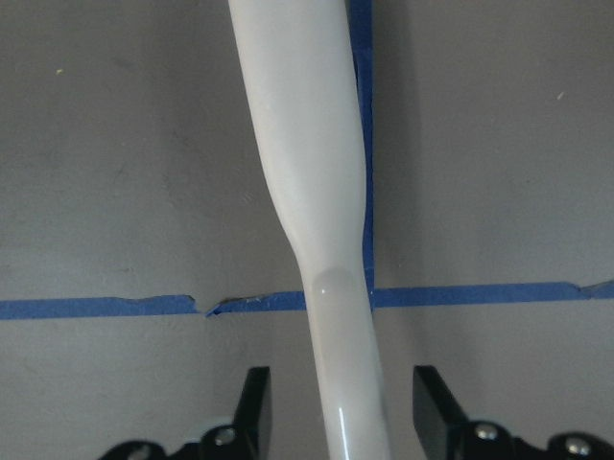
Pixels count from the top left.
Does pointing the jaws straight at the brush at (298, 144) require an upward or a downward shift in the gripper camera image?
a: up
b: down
a

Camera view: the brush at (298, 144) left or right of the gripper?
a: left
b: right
a

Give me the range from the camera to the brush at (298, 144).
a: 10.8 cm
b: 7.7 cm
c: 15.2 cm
c

